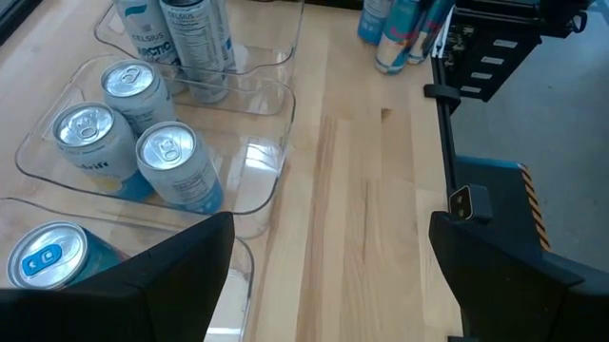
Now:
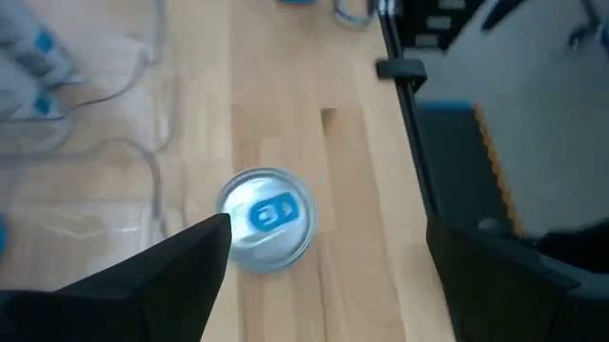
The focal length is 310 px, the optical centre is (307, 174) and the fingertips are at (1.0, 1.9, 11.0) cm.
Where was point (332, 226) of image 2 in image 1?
[379, 176]
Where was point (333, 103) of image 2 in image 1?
[390, 106]
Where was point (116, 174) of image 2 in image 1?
[247, 122]
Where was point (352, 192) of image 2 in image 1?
[395, 160]
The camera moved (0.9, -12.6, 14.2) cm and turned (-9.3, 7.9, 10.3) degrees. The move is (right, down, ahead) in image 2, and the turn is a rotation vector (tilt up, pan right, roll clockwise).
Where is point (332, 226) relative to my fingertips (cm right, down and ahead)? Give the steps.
Same point in image 1: (379, 176)
Lens distortion: small
With the camera's turn undone = (379, 176) rotated by (9.3, -7.9, -10.3) degrees = (331, 117)
Shift in y = 117 - 226 = -109 px
Pixels from centre = 117 - 174 = -57 px
Depth = (focal length * move down - pixels from centre * move ahead) / shift = (310 * (-12.6) - (-57) * 14.2) / (-109) = (-3906 - (-809.4)) / (-109) = -3096.6 / (-109) = 28.4 cm
Right of the camera = (x - centre x) * depth / focal length = (332 - 307) * 28.4 / 310 = 2.3 cm
Down from the camera = (y - centre y) * depth / focal length = (226 - 174) * 28.4 / 310 = 4.8 cm
Offset = (right, down, depth) - fingertips = (2.3, 4.8, 28.4) - (1.0, 1.9, 11.0) = (1.3, 2.9, 17.4) cm
Is that point where the fingertips would close? no
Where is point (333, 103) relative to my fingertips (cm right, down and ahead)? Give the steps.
Same point in image 1: (390, 106)
Lens distortion: small
With the camera's turn undone = (390, 106) rotated by (9.3, -7.9, -10.3) degrees = (331, 43)
Shift in y = 43 - 103 = -60 px
Pixels from centre = 43 - 174 = -131 px
Depth = (focal length * move down - pixels from centre * move ahead) / shift = (310 * (-12.6) - (-131) * 14.2) / (-60) = (-3906 - (-1860.2)) / (-60) = -2045.8 / (-60) = 34.1 cm
Right of the camera = (x - centre x) * depth / focal length = (333 - 307) * 34.1 / 310 = 2.9 cm
Down from the camera = (y - centre y) * depth / focal length = (103 - 174) * 34.1 / 310 = -7.8 cm
Offset = (right, down, depth) - fingertips = (2.9, -7.8, 34.1) - (1.0, 1.9, 11.0) = (1.9, -9.7, 23.1) cm
Is that point where the fingertips would close? no
